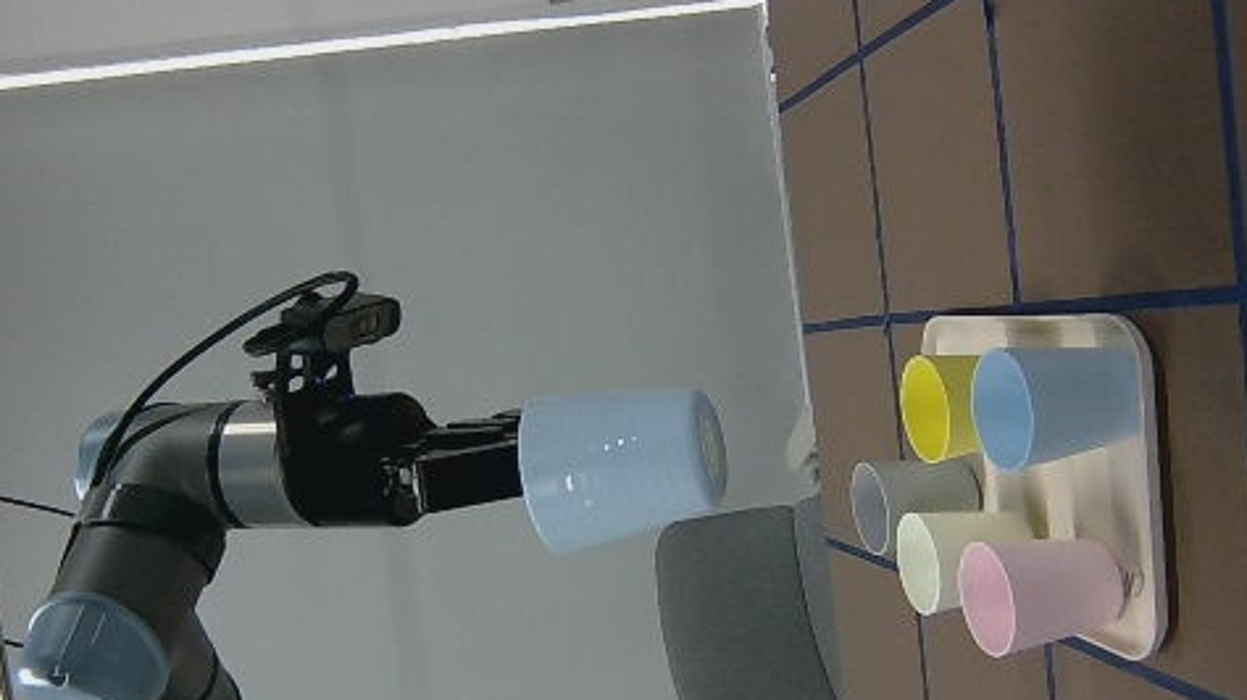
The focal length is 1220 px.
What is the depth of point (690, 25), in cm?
251.1
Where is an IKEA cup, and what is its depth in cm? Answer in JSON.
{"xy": [1045, 403], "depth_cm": 71.9}
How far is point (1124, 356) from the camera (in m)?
0.740
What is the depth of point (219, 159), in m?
2.439
